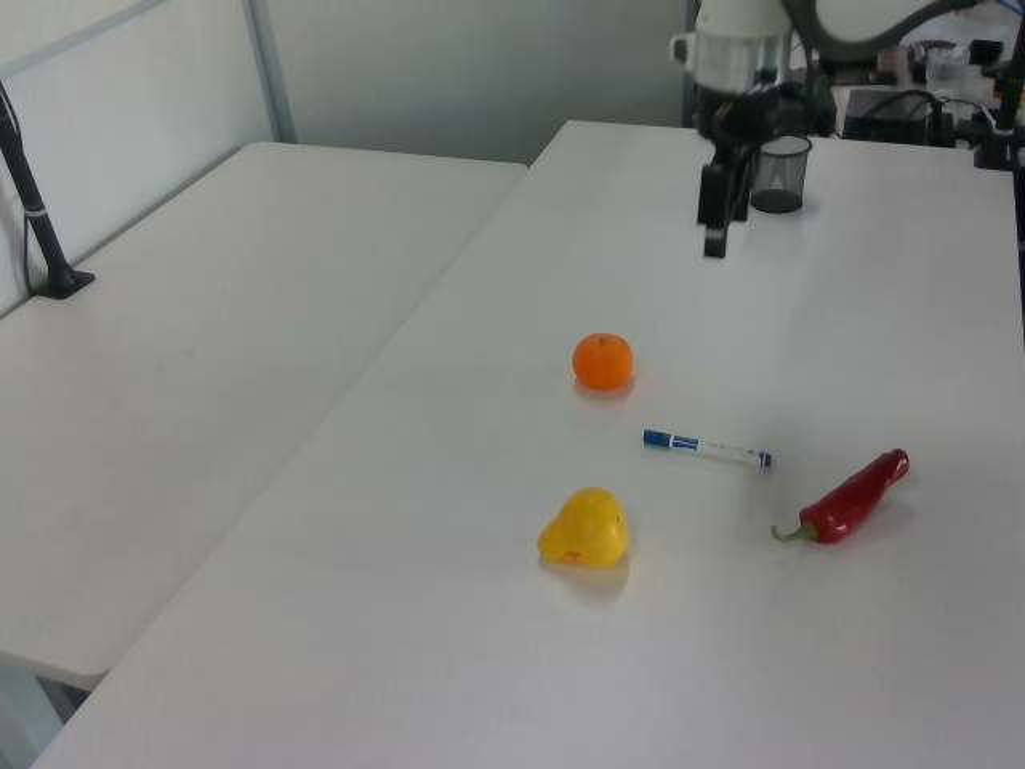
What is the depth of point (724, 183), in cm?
91.3
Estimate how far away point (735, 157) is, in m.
0.932
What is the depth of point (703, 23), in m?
0.878
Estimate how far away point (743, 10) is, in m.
0.850
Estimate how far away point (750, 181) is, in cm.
101.3
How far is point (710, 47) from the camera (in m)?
0.880
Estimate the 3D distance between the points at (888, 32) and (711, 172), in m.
0.203
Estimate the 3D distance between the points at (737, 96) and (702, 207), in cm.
11.5
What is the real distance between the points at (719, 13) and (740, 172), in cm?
15.4
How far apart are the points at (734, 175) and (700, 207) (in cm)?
4.8
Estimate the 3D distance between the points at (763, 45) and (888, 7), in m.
0.138
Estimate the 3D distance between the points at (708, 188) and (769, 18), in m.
0.156
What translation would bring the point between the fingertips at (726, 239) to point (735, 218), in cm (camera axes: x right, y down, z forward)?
1.7, -2.7, 3.0
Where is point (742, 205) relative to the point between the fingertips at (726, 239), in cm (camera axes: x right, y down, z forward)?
2.1, -3.9, 1.9
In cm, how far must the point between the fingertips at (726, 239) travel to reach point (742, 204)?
4.9
